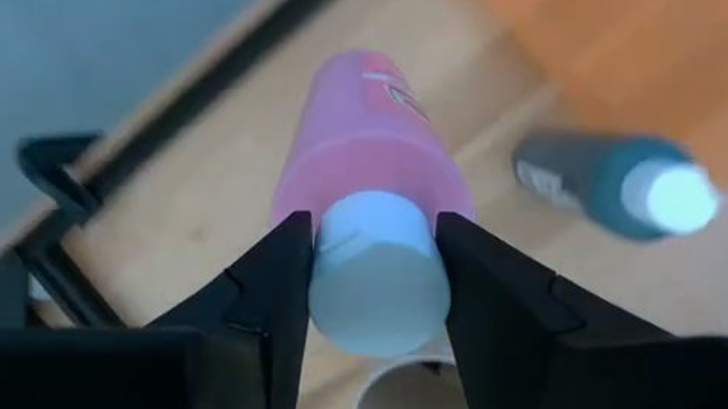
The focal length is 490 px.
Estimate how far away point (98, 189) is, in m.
0.38
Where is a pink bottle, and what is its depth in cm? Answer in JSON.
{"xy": [370, 174], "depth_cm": 11.4}
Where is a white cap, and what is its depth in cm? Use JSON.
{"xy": [379, 281], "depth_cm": 8.9}
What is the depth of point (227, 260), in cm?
38.4
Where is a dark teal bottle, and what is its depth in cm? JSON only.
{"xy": [629, 180], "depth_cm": 20.9}
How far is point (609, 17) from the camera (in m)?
0.34
